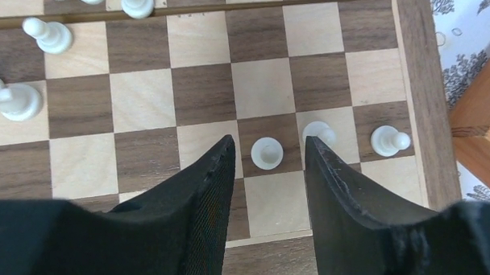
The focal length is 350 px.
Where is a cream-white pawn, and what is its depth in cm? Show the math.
Pixel: (51, 34)
Edge pixels: (24, 32), (72, 41)
Size in the image = sqrt((72 - 24)^2 + (41 - 32)^2) = 49 px
Physical size ≈ 2.1 cm
Distance = focal length * physical size / size in the image = 350 * 2.1 / 49 = 15.0 cm
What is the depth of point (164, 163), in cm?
17.3
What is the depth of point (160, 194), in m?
0.08
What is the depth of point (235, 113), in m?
0.18
